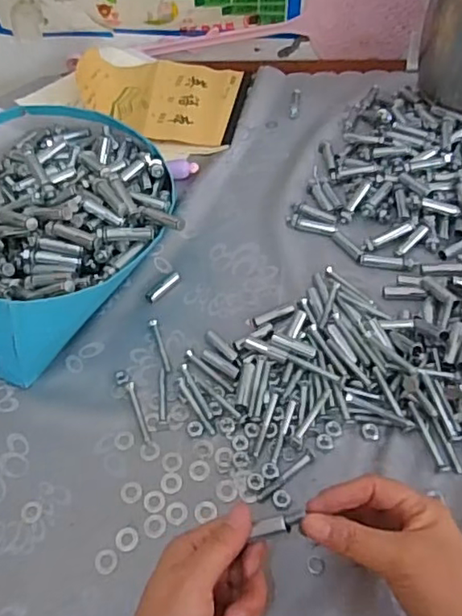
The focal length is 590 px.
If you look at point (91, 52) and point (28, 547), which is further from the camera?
point (91, 52)

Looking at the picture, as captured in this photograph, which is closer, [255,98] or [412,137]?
[412,137]

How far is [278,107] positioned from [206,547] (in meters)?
0.582

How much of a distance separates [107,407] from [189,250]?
194 millimetres

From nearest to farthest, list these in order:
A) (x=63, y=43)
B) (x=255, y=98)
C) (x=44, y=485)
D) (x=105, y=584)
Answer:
1. (x=105, y=584)
2. (x=44, y=485)
3. (x=255, y=98)
4. (x=63, y=43)

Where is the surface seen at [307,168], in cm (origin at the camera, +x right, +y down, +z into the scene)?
(8.9, -16.7, 68.7)

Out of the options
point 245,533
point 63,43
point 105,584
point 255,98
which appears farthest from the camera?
point 63,43

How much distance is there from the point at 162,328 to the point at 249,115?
34.5 cm

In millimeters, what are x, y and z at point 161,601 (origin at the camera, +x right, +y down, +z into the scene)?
(-40, 161, 341)

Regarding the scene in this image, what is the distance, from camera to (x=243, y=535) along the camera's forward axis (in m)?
0.373

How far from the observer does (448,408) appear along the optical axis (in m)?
0.480

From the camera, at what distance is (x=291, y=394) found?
49.8 centimetres

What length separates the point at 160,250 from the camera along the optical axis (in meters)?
0.616

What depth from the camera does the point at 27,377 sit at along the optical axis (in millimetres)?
520

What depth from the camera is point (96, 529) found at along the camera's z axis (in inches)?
17.64

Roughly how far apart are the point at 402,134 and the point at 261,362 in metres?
0.341

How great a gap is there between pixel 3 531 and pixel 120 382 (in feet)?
0.476

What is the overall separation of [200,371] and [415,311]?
0.674 ft

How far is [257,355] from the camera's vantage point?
523mm

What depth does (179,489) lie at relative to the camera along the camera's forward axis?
0.465 meters

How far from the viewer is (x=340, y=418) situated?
48.9 cm

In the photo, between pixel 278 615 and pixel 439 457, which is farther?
pixel 439 457

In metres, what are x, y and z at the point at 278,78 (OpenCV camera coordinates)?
(0.066, -0.324, 0.805)
